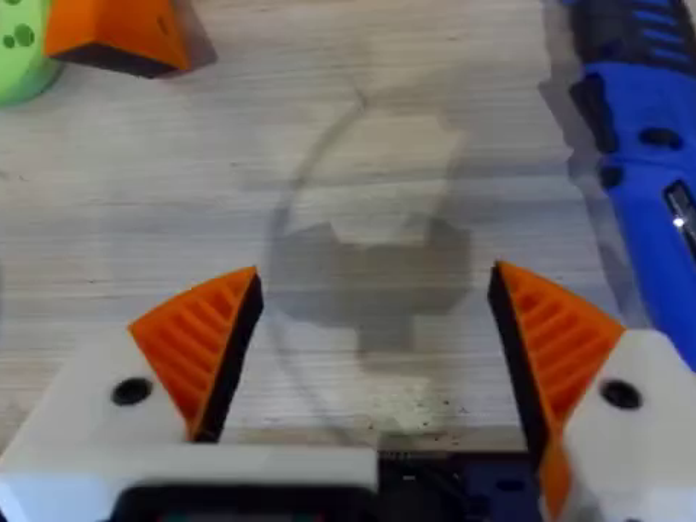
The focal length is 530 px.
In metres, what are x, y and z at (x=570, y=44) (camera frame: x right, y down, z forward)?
(0.107, -0.104, 0.250)

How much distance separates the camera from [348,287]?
11.41 inches

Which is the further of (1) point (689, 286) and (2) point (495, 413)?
(2) point (495, 413)

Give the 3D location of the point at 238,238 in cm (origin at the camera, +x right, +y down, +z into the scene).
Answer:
(-5.9, -1.2, 29.0)

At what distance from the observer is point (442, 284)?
0.931 ft

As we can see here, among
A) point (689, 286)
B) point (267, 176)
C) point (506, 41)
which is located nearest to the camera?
point (689, 286)

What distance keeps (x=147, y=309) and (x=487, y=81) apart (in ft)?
0.728

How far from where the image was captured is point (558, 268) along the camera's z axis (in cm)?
27.5

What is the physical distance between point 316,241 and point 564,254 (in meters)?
0.130

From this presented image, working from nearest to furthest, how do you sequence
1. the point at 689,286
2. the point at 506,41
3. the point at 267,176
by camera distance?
the point at 689,286, the point at 506,41, the point at 267,176

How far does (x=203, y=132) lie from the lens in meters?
0.279

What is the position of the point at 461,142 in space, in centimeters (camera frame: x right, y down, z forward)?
(5.8, -6.0, 26.6)

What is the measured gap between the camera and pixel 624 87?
221 mm

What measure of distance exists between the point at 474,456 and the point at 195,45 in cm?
26.7

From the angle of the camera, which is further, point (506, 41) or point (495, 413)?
point (495, 413)

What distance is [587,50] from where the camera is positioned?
229 mm

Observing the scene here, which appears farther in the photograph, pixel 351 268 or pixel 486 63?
pixel 351 268

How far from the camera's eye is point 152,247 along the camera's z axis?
0.296m

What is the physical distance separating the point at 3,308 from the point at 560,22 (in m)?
0.340

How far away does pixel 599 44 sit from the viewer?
22.3 centimetres

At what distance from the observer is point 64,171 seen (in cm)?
29.2

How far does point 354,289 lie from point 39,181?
7.19 inches

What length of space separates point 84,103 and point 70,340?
13.6cm
